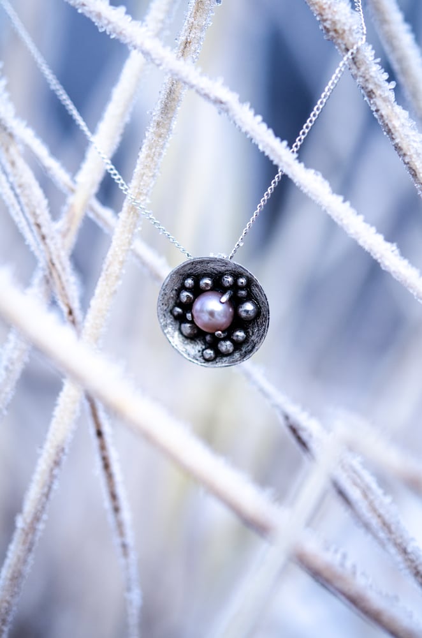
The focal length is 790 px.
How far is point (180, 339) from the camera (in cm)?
13.9
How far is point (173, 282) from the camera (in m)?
0.136
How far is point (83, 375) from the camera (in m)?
0.117
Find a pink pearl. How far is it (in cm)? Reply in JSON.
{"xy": [212, 312], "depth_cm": 13.5}
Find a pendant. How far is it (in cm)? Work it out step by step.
Pixel: (213, 312)
Edges: (168, 275), (257, 348)
Span in the image = √((257 - 168)² + (348 - 275)²) = 115 px
Physical span ≈ 2.0 cm
Depth = focal length × physical span / span in the image = 790 × 2.0 / 115 = 13.7 cm
